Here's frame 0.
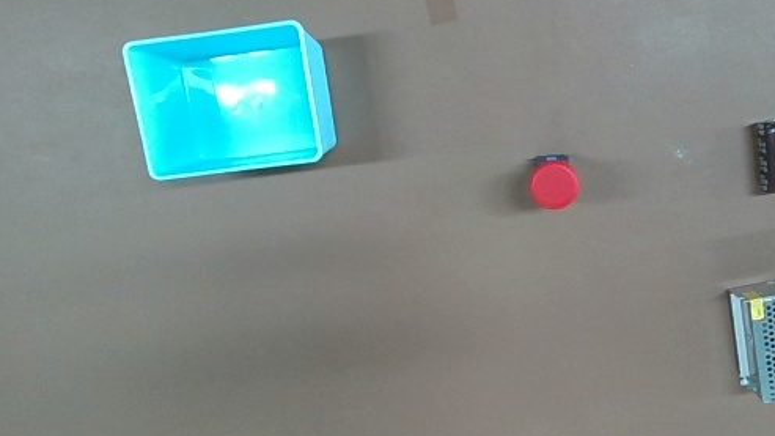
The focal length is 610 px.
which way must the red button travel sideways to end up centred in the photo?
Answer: Left.
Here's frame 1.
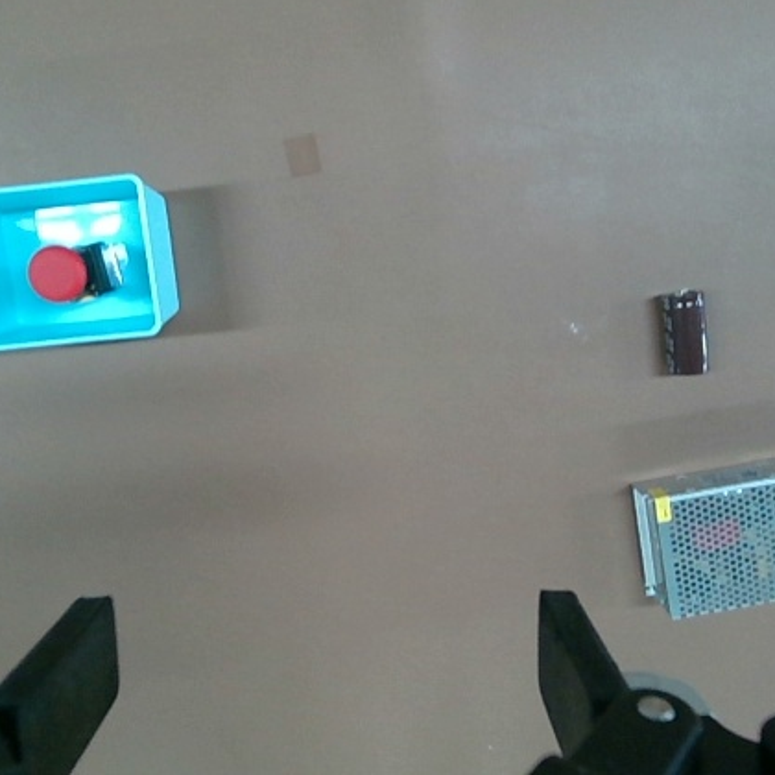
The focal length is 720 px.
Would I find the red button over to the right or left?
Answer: Left.
